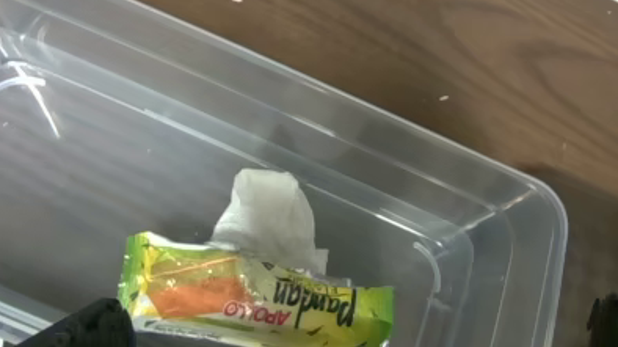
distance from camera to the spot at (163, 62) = 258 millimeters
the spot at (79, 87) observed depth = 323 millimeters
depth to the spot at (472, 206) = 257 millimeters
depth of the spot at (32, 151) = 306 millimeters
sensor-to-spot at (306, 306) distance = 253 millimeters
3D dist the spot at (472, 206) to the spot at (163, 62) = 172 millimeters
